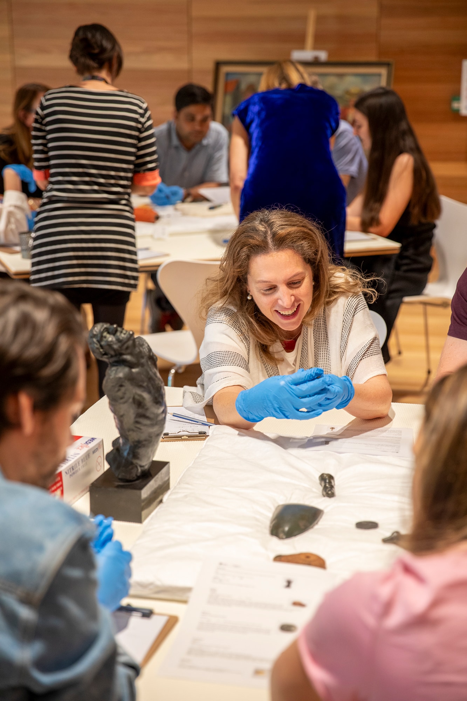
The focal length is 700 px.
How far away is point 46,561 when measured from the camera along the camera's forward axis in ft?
2.06

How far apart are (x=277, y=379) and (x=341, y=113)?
4.70 metres

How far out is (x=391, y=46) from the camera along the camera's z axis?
18.9 feet

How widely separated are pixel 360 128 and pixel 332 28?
9.87 feet

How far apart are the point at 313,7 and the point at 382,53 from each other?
68cm

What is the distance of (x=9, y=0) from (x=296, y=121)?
445cm

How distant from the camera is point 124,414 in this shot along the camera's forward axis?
3.97 ft

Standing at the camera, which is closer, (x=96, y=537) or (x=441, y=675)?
(x=441, y=675)

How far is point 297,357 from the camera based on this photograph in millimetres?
1817

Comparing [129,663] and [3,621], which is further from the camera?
[129,663]

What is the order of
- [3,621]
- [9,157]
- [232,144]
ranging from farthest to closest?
[9,157] → [232,144] → [3,621]

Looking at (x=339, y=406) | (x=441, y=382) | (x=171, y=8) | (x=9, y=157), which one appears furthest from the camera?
(x=171, y=8)

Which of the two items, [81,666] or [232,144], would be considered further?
[232,144]

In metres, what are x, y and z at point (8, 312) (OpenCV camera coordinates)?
(-0.23, -0.04, 0.70)

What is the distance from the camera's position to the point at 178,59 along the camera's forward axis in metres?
5.92

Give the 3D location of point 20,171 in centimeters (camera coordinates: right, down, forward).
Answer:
(-105, -88, 343)

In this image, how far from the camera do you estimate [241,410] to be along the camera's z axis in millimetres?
1550

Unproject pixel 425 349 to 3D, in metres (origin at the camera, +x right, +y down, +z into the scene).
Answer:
(1.11, -0.01, 4.03)

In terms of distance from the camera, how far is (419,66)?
577 centimetres

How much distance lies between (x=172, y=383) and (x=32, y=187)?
1.26 meters

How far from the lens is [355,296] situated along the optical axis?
1.84 meters

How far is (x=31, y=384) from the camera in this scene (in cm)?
70

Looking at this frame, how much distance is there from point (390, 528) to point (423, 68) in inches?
216
